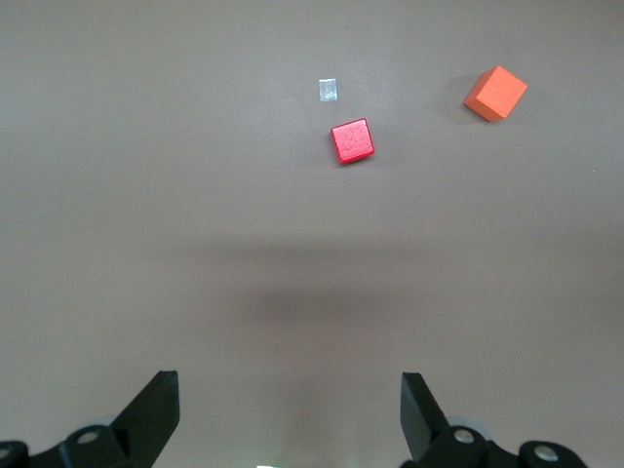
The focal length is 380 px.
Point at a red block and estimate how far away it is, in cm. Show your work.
Position in the image: (352, 136)
Edge pixels: (347, 123), (358, 159)
Size in pixels = √((358 − 347)² + (159 − 123)²) = 38 px
True size ≈ 4.9 cm
Depth = focal length × true size ÷ size in pixels = 380 × 4.9 ÷ 38 = 49.0 cm
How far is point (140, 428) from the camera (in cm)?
11.7
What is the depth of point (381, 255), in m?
0.590
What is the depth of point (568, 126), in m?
0.546
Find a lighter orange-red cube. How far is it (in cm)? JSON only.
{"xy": [497, 92], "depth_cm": 49.4}
